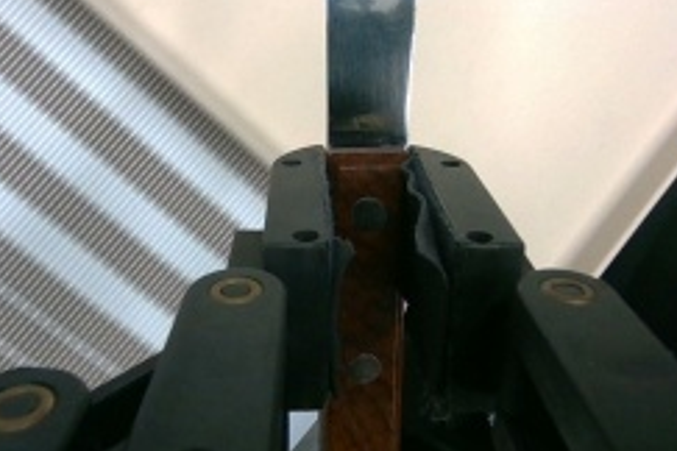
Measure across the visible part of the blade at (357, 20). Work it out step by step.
Actual span ≈ 1.3 cm
Edges: (327, 20), (413, 20)
Span in pixels = 413 - 327 = 86 px
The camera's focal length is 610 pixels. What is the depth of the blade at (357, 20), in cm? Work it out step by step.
Depth = focal length * actual span / span in pixels = 610 * 1.3 / 86 = 9.2 cm
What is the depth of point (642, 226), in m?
0.222
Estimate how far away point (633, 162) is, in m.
0.218
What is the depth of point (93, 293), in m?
0.177
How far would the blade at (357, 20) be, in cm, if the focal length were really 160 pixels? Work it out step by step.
Depth = focal length * actual span / span in pixels = 160 * 1.3 / 86 = 2.4 cm
